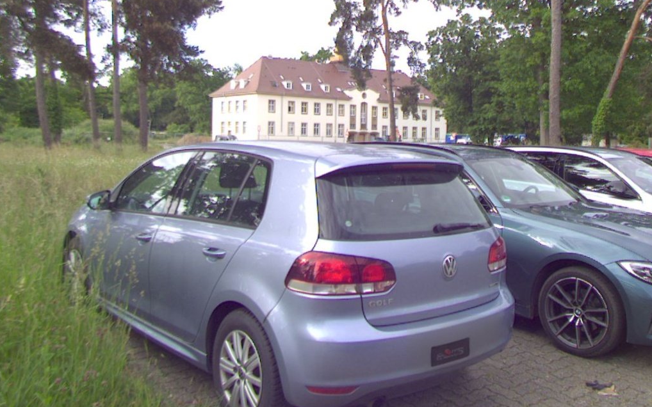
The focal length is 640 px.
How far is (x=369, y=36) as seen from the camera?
201 ft

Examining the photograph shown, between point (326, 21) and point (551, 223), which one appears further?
point (326, 21)

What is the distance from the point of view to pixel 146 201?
460 cm

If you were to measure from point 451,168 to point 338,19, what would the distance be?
190ft

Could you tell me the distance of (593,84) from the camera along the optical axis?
50.1 meters

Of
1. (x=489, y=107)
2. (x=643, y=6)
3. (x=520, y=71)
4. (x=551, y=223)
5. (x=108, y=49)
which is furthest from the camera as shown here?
(x=489, y=107)

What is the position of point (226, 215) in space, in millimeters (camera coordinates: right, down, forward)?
(-565, 64, 3673)

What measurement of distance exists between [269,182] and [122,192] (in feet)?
5.97

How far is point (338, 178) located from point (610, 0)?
5089 cm

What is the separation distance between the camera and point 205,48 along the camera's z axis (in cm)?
5113

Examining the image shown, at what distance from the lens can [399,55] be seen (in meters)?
62.5

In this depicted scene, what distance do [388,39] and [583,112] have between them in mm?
19090

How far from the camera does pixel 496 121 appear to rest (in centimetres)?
7472

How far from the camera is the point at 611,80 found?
1880 inches

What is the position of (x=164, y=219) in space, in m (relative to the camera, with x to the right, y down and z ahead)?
(-1.02, 0.09, 4.09)

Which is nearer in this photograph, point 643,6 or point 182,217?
point 182,217

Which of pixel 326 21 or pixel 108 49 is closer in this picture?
pixel 108 49

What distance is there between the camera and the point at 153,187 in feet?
14.5

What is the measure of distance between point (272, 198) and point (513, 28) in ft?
160

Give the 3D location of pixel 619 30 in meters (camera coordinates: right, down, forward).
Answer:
(23.89, -13.59, 50.09)

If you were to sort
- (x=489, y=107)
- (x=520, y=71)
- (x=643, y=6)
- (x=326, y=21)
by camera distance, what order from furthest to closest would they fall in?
(x=489, y=107) > (x=326, y=21) > (x=520, y=71) > (x=643, y=6)

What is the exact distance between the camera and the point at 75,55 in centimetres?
990

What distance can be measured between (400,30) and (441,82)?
52.6ft
